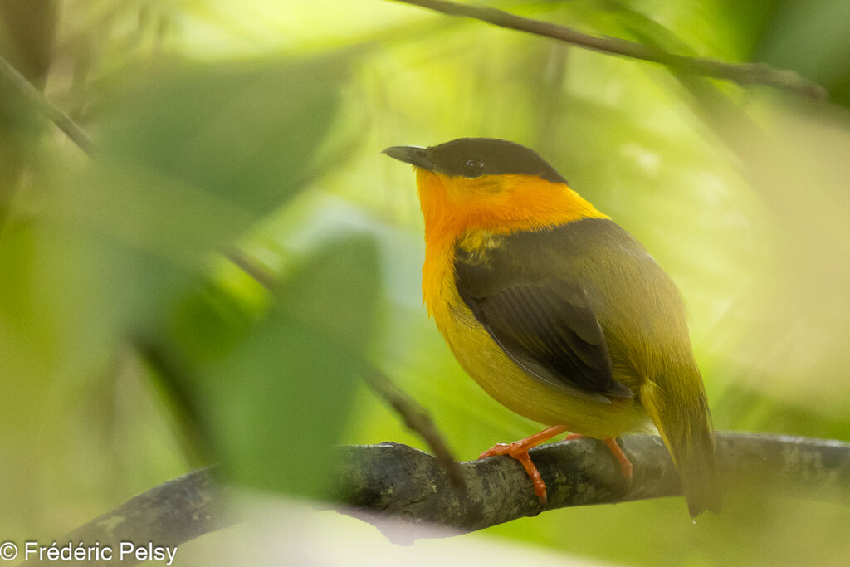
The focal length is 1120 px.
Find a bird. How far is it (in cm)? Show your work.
Pixel: (559, 309)
Endpoints: (423, 148), (719, 507)
Span in the image = √((719 − 423)² + (507 − 148)²) = 465 px
True span ≈ 10.0 cm
Depth = focal length × true span ÷ span in the image = 1120 × 10.0 ÷ 465 = 24.1 cm
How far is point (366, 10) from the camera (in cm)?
20.5
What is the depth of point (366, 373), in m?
0.140
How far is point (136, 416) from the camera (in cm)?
17.3
